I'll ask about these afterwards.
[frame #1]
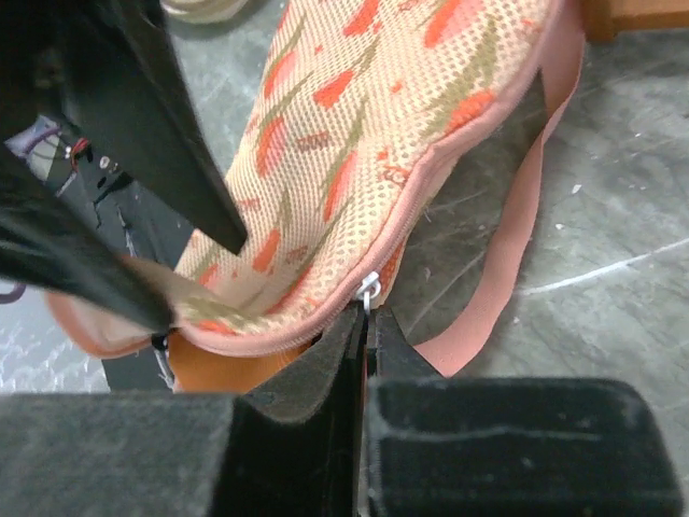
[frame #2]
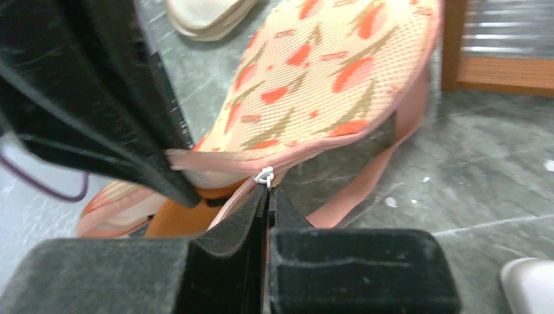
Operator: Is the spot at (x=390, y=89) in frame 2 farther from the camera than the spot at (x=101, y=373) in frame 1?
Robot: No.
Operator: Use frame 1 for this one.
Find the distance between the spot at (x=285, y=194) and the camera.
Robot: About 0.202 meters.
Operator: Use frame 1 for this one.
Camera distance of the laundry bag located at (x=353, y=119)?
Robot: About 0.182 meters.
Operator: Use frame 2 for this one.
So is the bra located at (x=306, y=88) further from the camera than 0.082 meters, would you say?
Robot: Yes.
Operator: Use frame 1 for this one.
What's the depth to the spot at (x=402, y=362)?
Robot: About 0.091 meters.
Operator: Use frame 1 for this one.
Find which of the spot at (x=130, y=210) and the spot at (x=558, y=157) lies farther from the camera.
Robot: The spot at (x=130, y=210).
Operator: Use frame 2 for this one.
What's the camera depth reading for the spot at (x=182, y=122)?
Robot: About 0.329 meters.
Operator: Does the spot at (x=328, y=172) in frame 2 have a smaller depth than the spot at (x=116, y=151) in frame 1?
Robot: No.
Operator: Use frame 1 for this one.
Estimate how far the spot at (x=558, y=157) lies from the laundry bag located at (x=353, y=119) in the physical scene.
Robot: About 0.091 meters.
